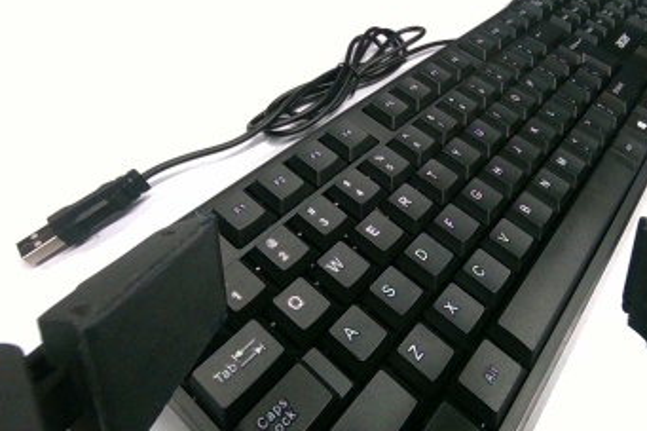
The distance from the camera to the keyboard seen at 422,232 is 15.6 cm.
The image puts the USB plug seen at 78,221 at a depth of 14.6 cm.
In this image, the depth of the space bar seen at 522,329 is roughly 13.4 cm.
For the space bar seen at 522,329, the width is 1.5 cm.
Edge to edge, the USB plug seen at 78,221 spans 1.3 cm.
